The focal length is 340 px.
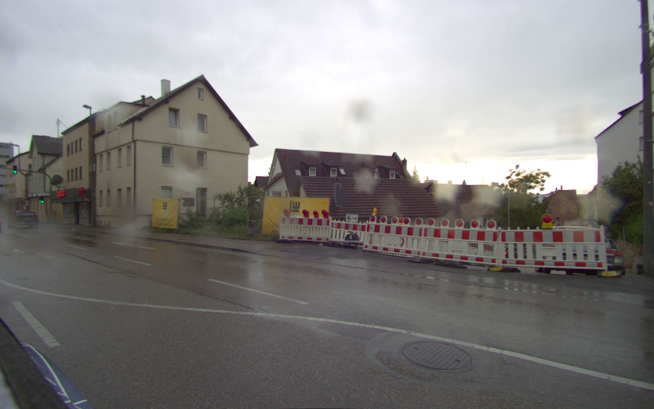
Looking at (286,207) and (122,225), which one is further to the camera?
(122,225)

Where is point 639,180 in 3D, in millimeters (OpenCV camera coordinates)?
(24596, -1718, 26314)

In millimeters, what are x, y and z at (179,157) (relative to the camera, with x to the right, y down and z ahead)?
(-10825, -3379, 25849)

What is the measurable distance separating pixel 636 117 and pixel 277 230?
4152 cm

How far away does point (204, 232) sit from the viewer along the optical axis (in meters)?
18.8

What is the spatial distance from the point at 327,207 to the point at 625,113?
4224 centimetres

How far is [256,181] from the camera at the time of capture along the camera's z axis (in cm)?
7800

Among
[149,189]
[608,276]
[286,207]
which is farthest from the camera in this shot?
[149,189]

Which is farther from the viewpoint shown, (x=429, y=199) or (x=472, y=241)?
(x=429, y=199)

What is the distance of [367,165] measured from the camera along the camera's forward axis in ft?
154

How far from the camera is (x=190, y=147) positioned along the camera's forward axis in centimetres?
2646

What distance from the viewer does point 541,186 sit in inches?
1777

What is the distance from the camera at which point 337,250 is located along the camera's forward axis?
1191cm

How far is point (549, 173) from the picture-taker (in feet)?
147

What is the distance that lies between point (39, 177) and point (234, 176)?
32633mm

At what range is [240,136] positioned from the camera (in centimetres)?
3000

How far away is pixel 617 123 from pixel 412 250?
39103mm

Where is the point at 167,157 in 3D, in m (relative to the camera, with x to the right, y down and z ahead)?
(-11.67, -3.31, 25.63)

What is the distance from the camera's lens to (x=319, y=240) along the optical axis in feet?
44.8

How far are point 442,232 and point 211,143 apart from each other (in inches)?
892

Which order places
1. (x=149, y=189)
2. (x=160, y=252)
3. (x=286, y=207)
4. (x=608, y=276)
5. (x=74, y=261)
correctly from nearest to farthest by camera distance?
(x=608, y=276)
(x=74, y=261)
(x=286, y=207)
(x=160, y=252)
(x=149, y=189)

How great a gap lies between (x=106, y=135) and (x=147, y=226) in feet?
31.0

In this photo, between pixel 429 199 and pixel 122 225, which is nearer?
pixel 122 225
